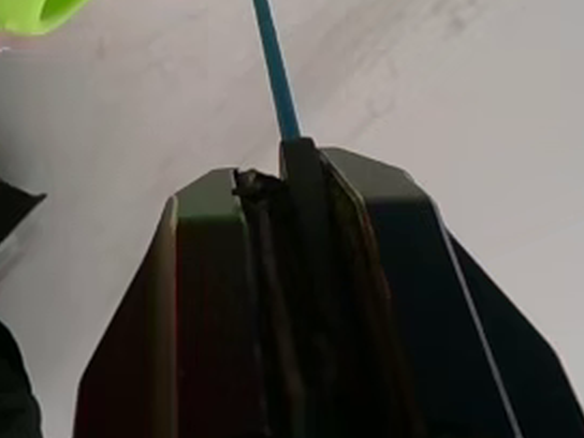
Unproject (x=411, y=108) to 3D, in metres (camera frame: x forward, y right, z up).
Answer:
(0.855, 0.117, 0.110)

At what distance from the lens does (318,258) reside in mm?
77

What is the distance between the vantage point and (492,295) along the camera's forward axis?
7.1cm

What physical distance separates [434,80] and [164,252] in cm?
79.4

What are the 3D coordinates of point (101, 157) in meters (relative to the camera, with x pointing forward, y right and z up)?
(0.979, -0.225, 0.072)

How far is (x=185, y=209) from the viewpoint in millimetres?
78

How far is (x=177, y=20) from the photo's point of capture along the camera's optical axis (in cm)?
87.2

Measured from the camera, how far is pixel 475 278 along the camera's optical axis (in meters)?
0.072

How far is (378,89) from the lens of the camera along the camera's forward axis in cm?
86.2

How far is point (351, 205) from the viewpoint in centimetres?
7.6

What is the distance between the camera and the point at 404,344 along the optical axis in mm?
64

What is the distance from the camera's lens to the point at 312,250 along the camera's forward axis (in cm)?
7.8

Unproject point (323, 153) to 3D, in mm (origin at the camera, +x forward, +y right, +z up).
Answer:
(91, 3, 7)
